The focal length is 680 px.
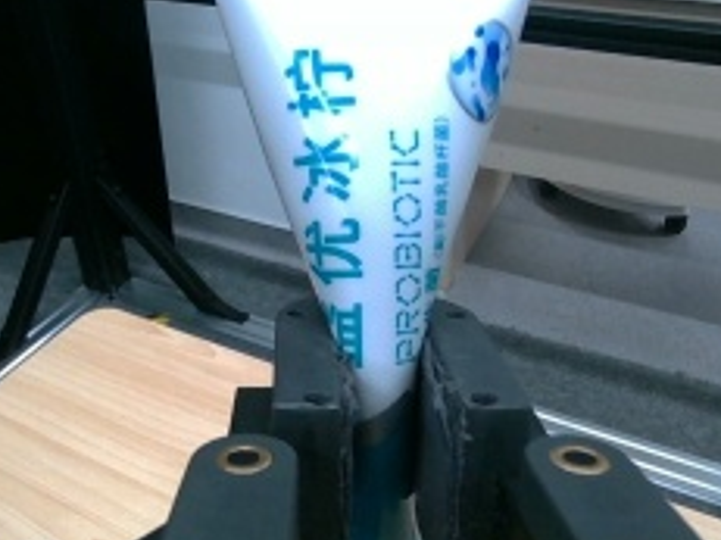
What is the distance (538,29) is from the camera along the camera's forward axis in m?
0.923

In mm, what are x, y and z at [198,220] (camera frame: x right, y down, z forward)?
(-416, -126, 1716)

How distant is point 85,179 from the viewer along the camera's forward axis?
4.392 ft

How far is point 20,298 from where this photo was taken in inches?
54.35

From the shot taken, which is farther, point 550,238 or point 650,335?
point 550,238

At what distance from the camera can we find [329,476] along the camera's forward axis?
7.7 cm

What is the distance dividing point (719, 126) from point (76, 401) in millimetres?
1133

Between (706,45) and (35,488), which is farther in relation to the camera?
(706,45)

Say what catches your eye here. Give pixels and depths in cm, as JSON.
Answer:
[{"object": "white tube", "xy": [369, 135], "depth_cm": 7.7}]

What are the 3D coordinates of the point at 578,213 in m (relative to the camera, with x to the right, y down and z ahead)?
(0.579, -0.147, 1.868)

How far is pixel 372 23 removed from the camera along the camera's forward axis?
0.240 ft

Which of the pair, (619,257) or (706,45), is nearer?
(706,45)

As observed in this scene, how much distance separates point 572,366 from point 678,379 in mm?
200

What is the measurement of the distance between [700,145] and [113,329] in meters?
1.072

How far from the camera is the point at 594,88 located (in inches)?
49.00

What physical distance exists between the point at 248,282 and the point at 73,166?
0.476 metres

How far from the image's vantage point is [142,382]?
492mm

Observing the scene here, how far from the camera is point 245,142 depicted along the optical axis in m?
1.547
